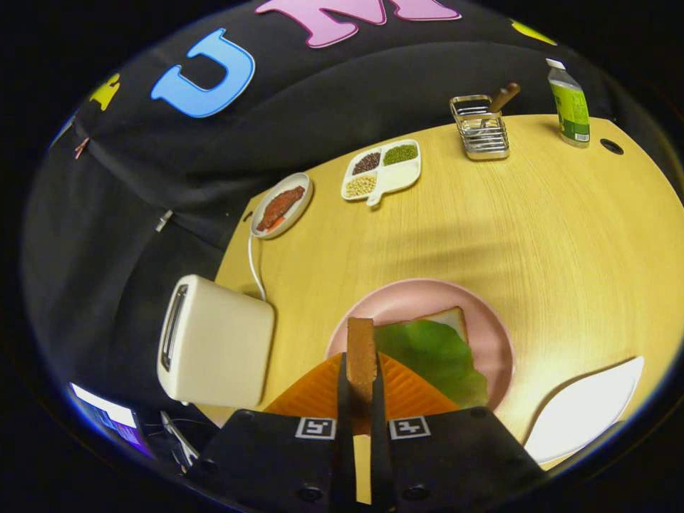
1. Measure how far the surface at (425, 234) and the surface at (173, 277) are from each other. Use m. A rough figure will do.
0.95 m.
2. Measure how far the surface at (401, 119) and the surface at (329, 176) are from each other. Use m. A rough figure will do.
0.24 m.
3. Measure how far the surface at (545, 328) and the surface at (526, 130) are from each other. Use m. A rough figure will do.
0.40 m.
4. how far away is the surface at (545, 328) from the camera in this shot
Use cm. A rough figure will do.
15 cm.
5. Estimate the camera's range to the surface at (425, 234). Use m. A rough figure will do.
0.29 m.
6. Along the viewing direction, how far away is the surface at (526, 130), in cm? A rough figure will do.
26 cm.
